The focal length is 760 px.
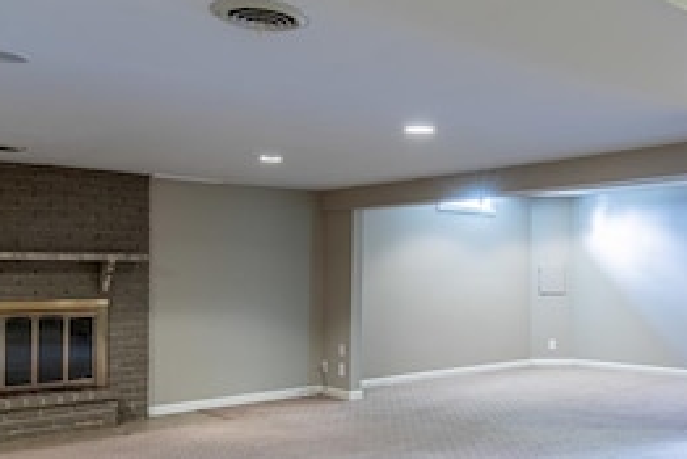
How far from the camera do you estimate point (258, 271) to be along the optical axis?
26.9 feet

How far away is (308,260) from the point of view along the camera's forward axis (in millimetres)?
8525

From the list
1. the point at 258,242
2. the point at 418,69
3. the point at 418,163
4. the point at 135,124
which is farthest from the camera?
the point at 258,242

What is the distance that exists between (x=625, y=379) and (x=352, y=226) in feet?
12.5

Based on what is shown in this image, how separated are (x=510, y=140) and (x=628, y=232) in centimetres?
515

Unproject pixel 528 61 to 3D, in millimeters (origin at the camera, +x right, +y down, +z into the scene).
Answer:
(797, -715, 3187)

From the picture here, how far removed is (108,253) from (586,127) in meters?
4.53

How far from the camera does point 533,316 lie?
10.2 meters

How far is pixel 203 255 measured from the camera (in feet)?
25.9

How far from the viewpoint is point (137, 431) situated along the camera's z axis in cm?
683

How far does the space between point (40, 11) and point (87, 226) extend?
450cm

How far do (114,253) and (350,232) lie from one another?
7.25ft

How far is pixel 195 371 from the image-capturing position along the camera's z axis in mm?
7801

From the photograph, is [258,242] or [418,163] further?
[258,242]

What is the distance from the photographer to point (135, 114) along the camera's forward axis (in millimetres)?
4798

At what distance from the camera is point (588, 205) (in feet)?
33.1

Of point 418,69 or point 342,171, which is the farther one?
point 342,171

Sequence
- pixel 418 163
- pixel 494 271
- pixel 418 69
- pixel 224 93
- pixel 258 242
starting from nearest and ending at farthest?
1. pixel 418 69
2. pixel 224 93
3. pixel 418 163
4. pixel 258 242
5. pixel 494 271

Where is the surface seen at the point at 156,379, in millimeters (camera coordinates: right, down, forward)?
(-1648, 1407, 7586)

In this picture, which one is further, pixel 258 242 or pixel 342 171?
pixel 258 242

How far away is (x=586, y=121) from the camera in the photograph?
14.5ft

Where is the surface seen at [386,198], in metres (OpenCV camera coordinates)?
(0.47, -0.30, 7.61)

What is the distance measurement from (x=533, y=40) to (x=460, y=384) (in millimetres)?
6448
